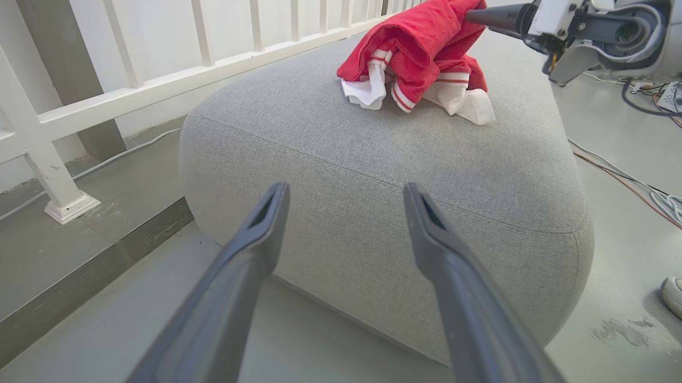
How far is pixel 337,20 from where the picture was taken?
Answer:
1284 millimeters.
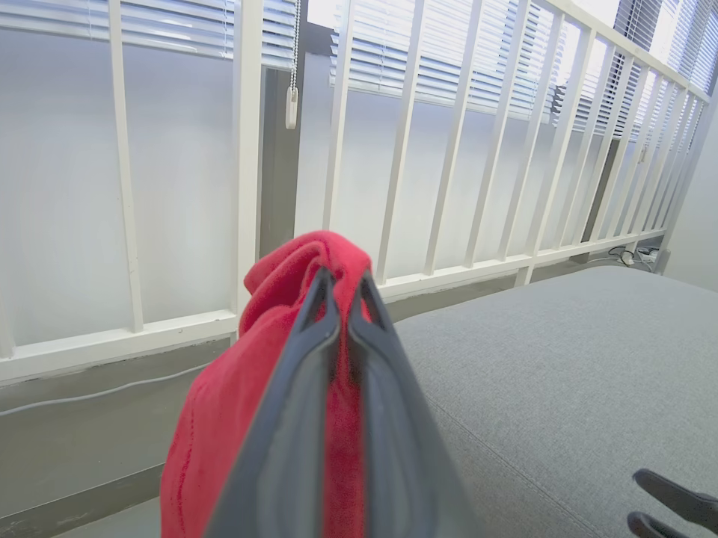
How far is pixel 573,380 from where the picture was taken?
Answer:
536 millimeters.
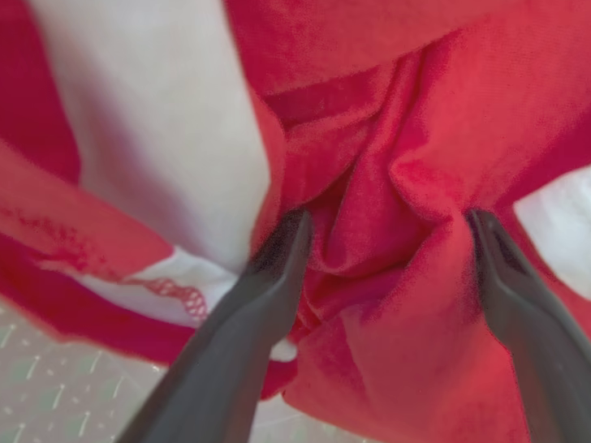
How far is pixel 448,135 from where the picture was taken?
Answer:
84 millimeters.
